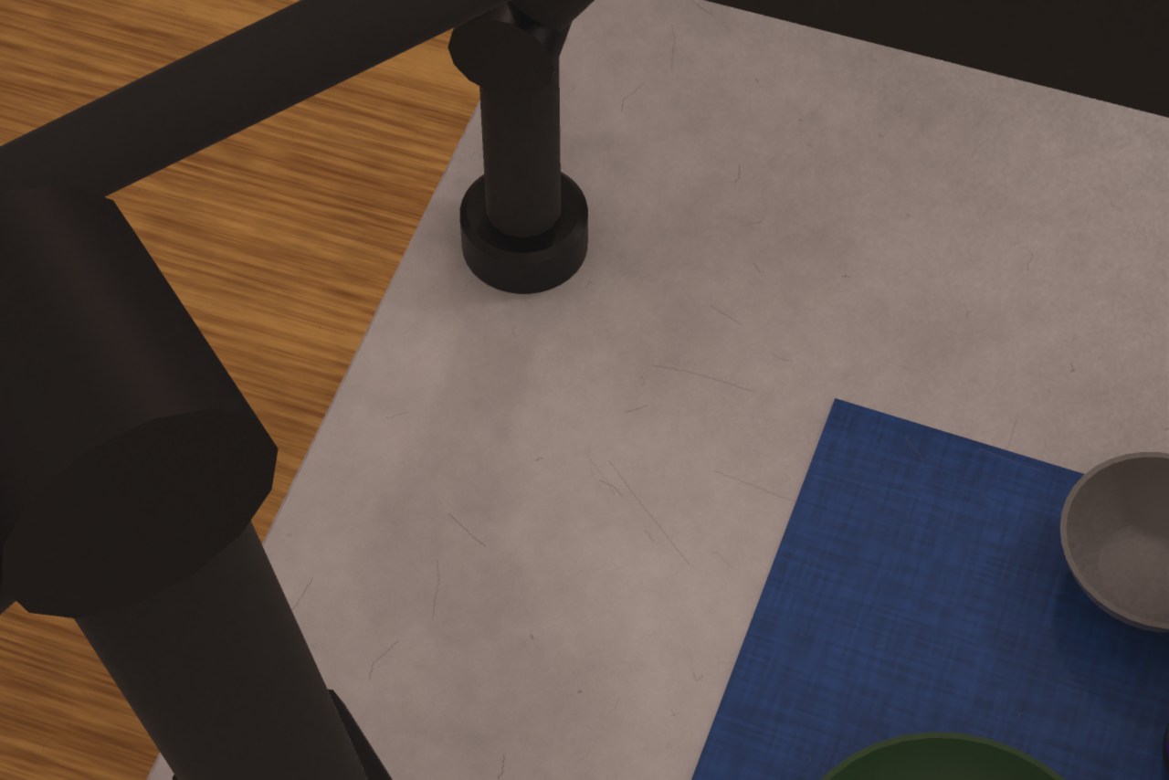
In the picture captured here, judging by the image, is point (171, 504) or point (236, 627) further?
point (236, 627)

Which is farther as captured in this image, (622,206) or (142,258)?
(622,206)

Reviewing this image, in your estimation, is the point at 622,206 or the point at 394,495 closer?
the point at 394,495

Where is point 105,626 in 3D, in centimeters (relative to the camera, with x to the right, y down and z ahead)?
(-14.2, 7.0, 68.7)

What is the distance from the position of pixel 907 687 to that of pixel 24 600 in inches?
23.40

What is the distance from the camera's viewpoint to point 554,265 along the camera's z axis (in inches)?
48.24

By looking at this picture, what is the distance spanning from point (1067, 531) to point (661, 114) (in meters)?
0.351

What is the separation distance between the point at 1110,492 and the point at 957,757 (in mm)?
174

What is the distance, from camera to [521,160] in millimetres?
1169

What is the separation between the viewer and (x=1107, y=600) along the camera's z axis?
1128mm

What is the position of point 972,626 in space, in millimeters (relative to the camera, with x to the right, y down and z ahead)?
(190, 115, 1130)

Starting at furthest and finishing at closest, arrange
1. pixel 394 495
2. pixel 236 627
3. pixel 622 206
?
pixel 622 206
pixel 394 495
pixel 236 627

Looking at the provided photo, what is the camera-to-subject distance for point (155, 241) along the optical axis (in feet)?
6.969

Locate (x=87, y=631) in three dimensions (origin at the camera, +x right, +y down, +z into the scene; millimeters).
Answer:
(-152, 74, 707)

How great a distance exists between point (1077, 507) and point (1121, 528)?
3.4cm

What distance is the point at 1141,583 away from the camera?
3.738 ft

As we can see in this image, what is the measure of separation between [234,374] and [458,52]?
985 mm

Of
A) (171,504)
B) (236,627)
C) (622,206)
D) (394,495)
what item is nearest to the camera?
(171,504)

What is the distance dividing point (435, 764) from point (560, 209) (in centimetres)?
31.0

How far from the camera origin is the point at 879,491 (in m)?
1.173

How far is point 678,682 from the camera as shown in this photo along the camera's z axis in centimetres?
111.4

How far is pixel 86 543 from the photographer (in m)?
0.604

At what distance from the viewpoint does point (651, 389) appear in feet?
3.969
